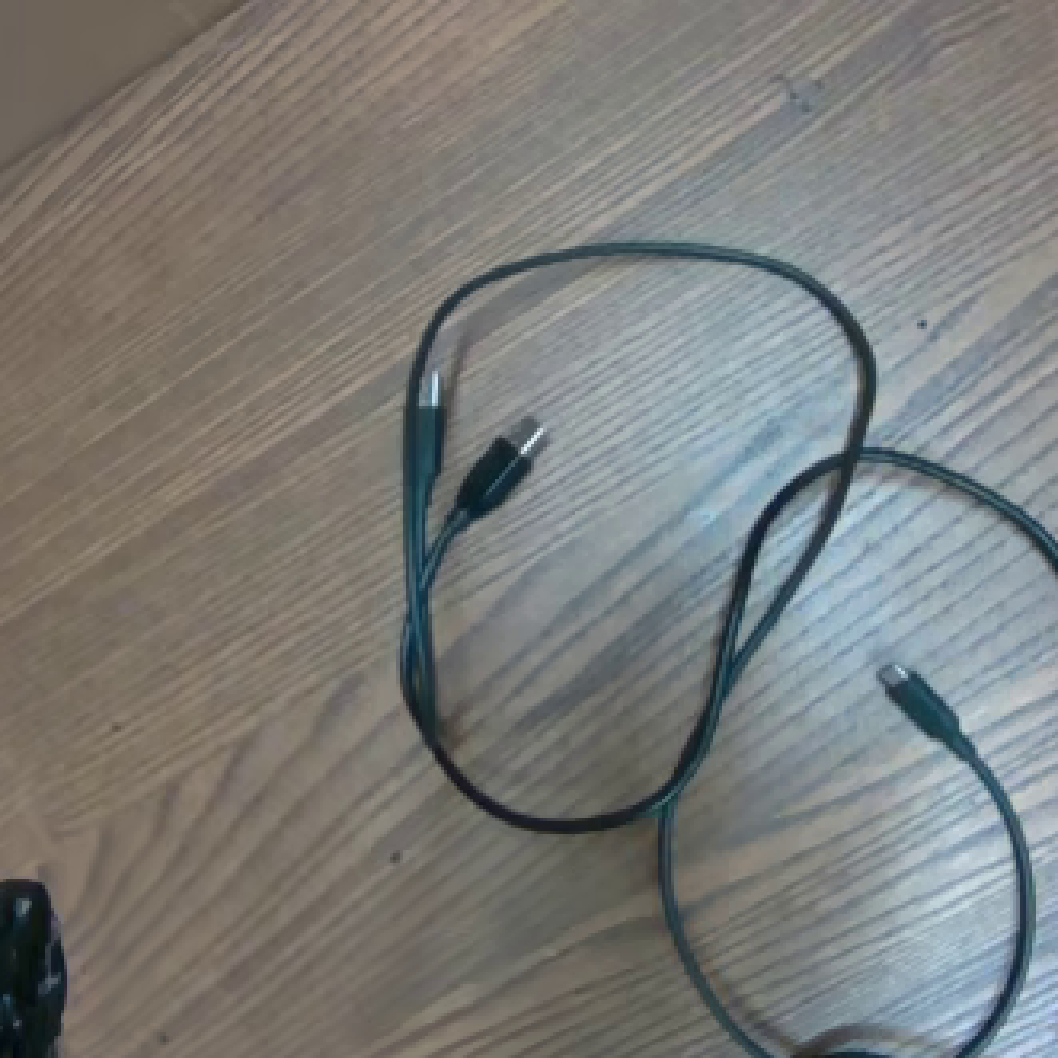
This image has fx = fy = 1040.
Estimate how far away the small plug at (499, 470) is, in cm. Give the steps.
True size ≈ 4.3 cm
Edges: (463, 514), (539, 423)
Size in pixels = sqrt((539 - 463)^2 + (514 - 423)^2) = 119 px
Depth = focal length * true size / size in pixels = 1040 * 4.3 / 119 = 37.6 cm
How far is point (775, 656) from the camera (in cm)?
36.4
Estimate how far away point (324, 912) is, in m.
0.382
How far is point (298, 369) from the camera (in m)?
0.398
